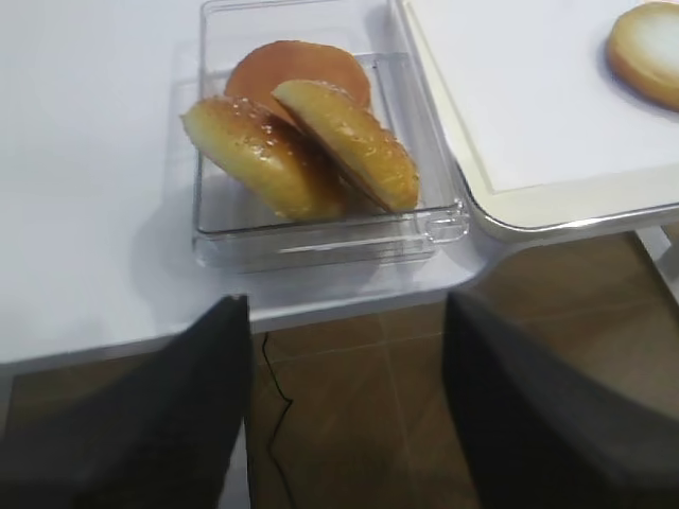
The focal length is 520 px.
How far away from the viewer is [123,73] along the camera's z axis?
389mm

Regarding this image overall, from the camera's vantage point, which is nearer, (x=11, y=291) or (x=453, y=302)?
(x=453, y=302)

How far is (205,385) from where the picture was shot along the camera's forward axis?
8.8 centimetres

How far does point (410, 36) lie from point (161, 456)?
0.36 metres

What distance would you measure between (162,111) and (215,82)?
0.146 feet

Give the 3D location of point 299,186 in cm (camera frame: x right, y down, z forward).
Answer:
(-1.9, -2.0, 24.0)

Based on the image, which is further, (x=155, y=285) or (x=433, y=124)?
(x=433, y=124)

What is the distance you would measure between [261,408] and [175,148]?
2.659ft

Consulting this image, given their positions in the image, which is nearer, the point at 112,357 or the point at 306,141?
the point at 306,141

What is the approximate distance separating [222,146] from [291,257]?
6.5cm

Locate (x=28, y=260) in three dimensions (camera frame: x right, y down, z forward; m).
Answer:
(-0.180, 0.017, 0.302)

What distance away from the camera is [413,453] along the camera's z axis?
990 millimetres

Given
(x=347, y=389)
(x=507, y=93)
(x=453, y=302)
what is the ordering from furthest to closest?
(x=347, y=389)
(x=507, y=93)
(x=453, y=302)

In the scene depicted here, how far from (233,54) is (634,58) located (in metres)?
0.28

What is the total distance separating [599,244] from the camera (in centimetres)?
123.6

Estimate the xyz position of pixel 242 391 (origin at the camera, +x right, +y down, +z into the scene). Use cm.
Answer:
(-2.1, 3.5, 11.3)

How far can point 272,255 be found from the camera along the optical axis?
25.8 cm

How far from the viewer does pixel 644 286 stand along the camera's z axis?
1171 millimetres

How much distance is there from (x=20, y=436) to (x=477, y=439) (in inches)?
2.93

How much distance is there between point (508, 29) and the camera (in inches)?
15.66

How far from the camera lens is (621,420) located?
68 mm

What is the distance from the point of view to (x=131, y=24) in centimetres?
42.2

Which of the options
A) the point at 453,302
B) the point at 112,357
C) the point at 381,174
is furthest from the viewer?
the point at 112,357
